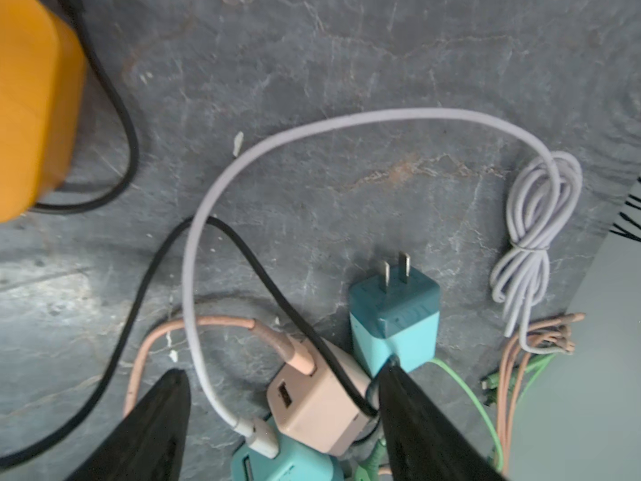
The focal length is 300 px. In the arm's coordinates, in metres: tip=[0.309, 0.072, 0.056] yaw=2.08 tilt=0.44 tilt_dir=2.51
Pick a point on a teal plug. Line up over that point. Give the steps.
Teal plug: pixel (396, 298)
Where the gripper would land: (244, 311)
Gap right in the image ≈ 0.071 m
Gap up in the image ≈ -0.004 m
Image right, in the arm's axes = (cos(yaw), sin(yaw)) = (cos(2.08), sin(2.08)) = (-0.487, 0.873)
Image up, in the arm's axes = (-sin(yaw), cos(yaw)) = (-0.873, -0.487)
Move = gap right * image right + gap up * image up = 0.071 * (-0.487, 0.873) + (-0.004) * (-0.873, -0.487) = (-0.031, 0.064) m
New position = tip + move = (0.309, 0.072) + (-0.031, 0.064) = (0.278, 0.136) m
Distance to move = sqrt((-0.031)^2 + 0.064^2) = 0.071 m
Already lined up (within 0.02 m)? 0.071 >= 0.02, so no
